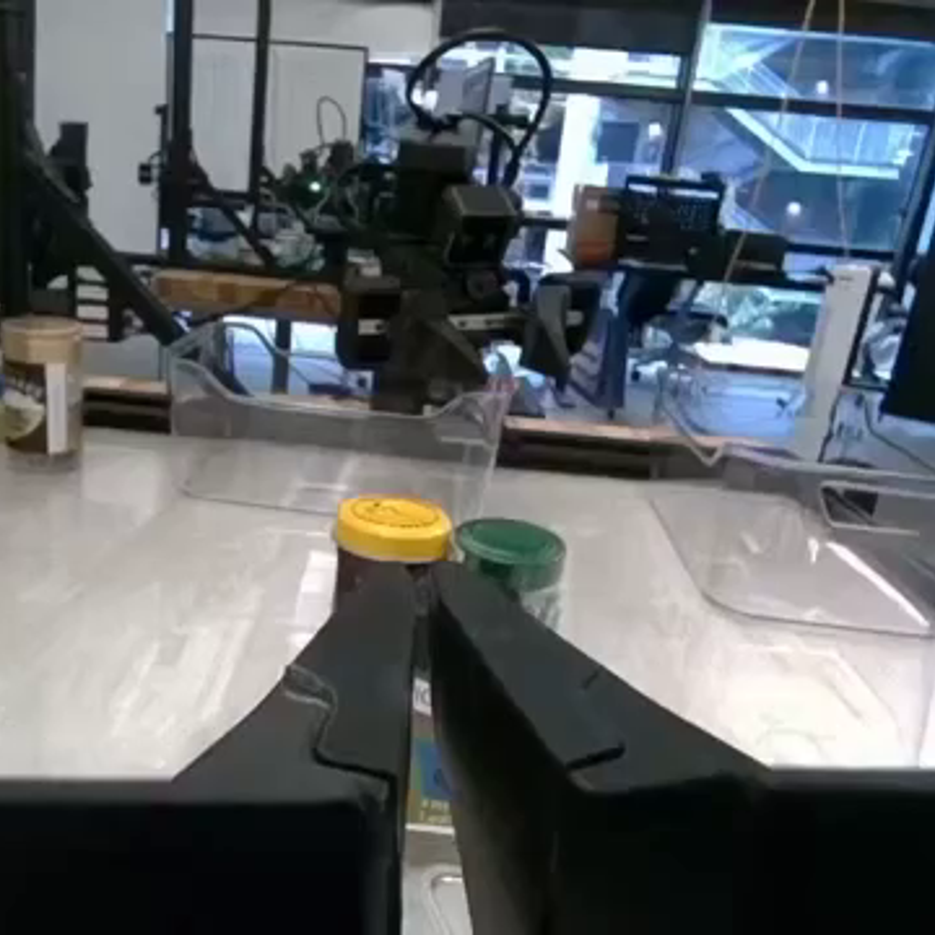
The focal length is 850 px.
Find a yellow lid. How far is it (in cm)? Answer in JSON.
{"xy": [390, 528], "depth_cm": 33.4}
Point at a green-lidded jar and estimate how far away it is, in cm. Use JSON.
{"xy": [510, 549], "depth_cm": 32.7}
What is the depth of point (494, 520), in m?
0.347
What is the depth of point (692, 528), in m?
0.576
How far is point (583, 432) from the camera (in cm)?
78.9
